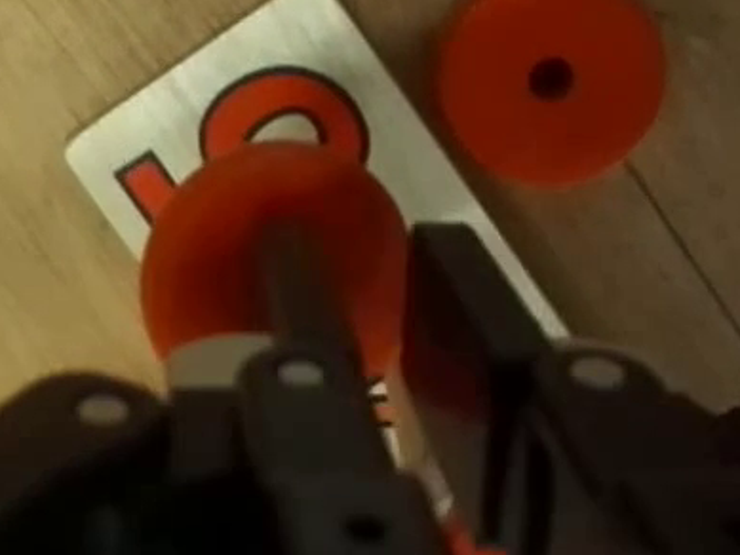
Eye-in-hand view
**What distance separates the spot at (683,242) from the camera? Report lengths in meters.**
0.255 m

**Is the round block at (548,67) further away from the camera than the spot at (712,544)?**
yes

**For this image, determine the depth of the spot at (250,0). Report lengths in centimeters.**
23.8 cm

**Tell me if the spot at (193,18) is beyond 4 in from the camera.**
yes

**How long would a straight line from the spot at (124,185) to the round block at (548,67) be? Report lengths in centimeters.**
7.5 cm

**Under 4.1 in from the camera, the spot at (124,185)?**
no

